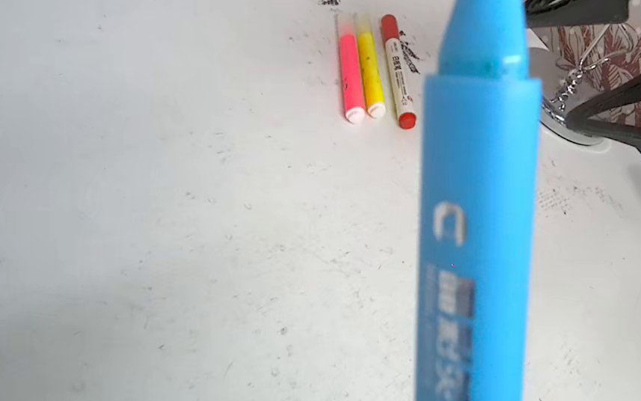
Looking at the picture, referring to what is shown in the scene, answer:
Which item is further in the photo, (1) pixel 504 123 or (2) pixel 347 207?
(2) pixel 347 207

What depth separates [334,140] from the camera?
404mm

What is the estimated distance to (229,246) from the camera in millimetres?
326

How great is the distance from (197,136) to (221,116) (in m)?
0.03

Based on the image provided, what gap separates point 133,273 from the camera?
0.988ft

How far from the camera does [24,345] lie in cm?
27.0

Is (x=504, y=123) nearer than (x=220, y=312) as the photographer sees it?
Yes

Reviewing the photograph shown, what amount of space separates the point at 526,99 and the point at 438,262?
0.02 m

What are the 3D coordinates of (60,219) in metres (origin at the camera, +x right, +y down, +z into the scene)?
(-0.126, 0.007, 0.307)

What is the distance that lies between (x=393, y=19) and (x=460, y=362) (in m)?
0.50

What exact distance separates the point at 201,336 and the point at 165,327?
1.7cm

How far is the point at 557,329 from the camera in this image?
36.9 centimetres

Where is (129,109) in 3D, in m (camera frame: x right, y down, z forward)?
(-0.114, -0.056, 0.359)

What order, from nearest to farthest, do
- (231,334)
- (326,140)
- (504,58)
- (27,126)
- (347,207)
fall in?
1. (504,58)
2. (231,334)
3. (27,126)
4. (347,207)
5. (326,140)

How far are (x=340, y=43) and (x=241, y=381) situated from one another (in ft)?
0.96

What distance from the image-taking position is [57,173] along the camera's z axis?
32.0 centimetres

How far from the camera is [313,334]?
0.31m

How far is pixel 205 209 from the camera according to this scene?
0.34m

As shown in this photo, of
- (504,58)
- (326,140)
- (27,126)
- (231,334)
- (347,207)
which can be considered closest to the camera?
(504,58)

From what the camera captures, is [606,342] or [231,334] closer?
[231,334]

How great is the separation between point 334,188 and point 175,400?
160 mm

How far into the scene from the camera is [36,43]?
1.199ft

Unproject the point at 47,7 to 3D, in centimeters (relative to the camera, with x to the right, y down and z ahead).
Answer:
(-17.3, -12.3, 38.5)
